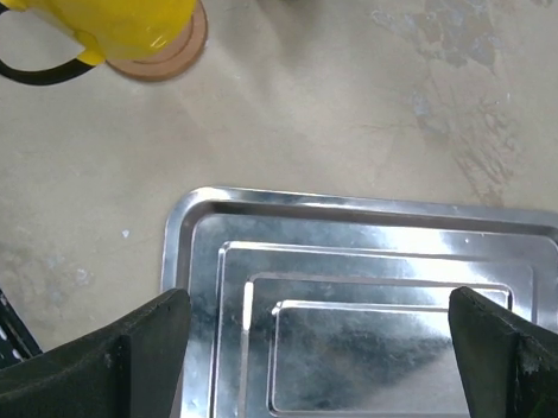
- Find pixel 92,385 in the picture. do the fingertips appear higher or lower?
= higher
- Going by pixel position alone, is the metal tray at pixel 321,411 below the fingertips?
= yes
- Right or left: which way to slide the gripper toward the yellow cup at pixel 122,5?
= left
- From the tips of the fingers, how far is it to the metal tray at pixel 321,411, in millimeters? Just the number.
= 245
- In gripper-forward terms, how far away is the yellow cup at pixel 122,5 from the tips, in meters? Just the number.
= 0.150
